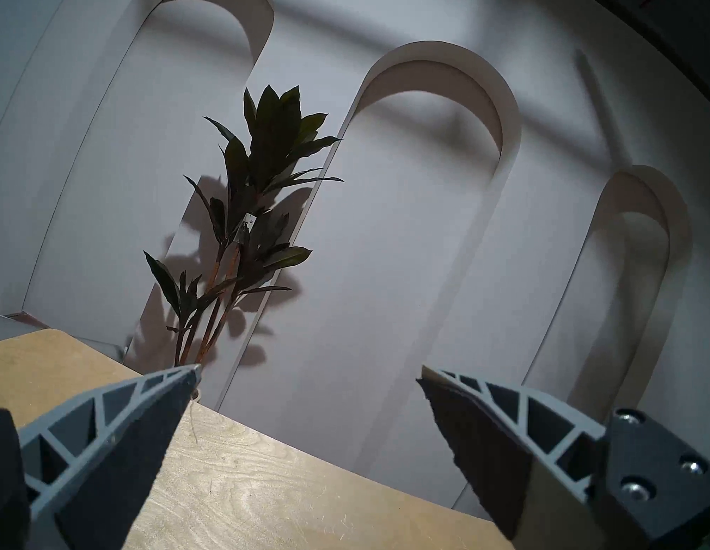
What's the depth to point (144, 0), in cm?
147
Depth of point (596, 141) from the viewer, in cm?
165
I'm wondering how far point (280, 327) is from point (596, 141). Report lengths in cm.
188
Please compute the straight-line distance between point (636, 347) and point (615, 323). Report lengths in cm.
25
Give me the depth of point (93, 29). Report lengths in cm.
137
